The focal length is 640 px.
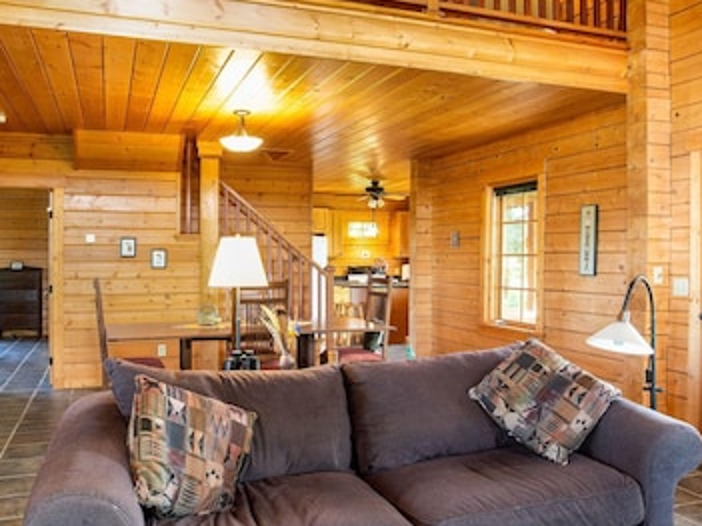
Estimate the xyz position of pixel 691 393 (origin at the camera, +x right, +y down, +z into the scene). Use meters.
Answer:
(2.21, 0.85, 4.15)

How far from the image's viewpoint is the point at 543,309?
17.7ft

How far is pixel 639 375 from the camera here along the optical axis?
14.2 ft

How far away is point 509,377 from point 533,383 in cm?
10

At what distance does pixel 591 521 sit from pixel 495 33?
2.88m

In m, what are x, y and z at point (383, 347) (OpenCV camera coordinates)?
(0.25, 0.66, 5.01)

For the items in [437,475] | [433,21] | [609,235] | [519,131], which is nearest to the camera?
[437,475]

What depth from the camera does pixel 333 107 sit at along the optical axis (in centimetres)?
480

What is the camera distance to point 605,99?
4.53 m

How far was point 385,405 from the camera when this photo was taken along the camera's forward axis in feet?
8.44

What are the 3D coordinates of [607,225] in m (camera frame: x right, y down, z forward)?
(1.89, -0.28, 4.73)

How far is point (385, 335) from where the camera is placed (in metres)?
5.02

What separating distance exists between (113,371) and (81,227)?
428cm

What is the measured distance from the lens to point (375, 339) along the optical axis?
17.6ft

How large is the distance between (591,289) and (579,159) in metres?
1.03

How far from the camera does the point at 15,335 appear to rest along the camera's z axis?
34.0 feet

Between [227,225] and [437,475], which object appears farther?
[227,225]

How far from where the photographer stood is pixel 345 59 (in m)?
3.65

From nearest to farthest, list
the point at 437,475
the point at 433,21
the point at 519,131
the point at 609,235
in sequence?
1. the point at 437,475
2. the point at 433,21
3. the point at 609,235
4. the point at 519,131

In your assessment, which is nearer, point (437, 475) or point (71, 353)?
point (437, 475)

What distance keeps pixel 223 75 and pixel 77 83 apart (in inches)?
39.3

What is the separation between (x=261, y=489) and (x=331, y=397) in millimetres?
474

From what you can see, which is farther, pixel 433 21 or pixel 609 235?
pixel 609 235
